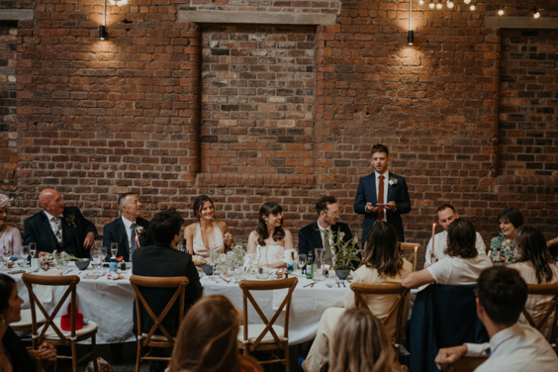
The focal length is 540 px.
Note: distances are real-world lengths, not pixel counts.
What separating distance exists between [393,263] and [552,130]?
12.9ft

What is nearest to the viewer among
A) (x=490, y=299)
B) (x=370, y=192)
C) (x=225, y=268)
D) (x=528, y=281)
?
(x=490, y=299)

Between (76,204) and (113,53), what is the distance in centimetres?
180

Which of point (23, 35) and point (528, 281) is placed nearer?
point (528, 281)

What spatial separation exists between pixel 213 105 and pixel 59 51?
1.84m

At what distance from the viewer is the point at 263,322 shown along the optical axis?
12.6 feet

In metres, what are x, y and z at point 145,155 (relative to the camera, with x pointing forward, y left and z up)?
(6.34, 1.55, 0.35)

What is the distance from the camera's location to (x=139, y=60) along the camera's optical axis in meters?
6.25

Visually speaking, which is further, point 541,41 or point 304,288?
point 541,41

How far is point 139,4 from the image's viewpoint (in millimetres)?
6212

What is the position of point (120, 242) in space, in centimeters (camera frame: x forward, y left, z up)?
(525, 153, -55)

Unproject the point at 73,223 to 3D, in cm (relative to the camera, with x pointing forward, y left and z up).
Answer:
(551, 207, -37)

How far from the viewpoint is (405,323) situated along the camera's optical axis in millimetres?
3748

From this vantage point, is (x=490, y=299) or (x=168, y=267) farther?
(x=168, y=267)

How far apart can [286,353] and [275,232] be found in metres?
1.64

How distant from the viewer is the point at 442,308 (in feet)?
11.0

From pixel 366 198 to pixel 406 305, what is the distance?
2.16 metres

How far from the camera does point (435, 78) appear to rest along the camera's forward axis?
6186 mm

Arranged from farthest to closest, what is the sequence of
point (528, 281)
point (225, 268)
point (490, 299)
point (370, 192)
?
point (370, 192) > point (225, 268) > point (528, 281) > point (490, 299)

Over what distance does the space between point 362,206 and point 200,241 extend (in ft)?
5.68

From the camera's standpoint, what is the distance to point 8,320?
2.50m

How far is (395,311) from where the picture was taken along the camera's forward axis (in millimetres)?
3557

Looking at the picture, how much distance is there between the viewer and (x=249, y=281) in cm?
354
